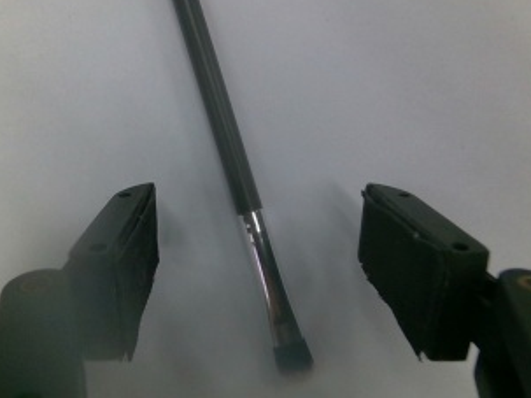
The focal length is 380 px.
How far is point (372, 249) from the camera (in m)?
0.088
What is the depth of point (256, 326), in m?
0.114
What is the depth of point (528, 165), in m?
0.119
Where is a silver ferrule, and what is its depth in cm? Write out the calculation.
Pixel: (284, 325)
Opposite edges: (246, 215), (289, 343)
Span in the image = √((289 - 246)² + (343 - 215)²) = 135 px
True span ≈ 4.0 cm
Distance from the camera = focal length · true span / span in the image = 380 · 4.0 / 135 = 11.3 cm
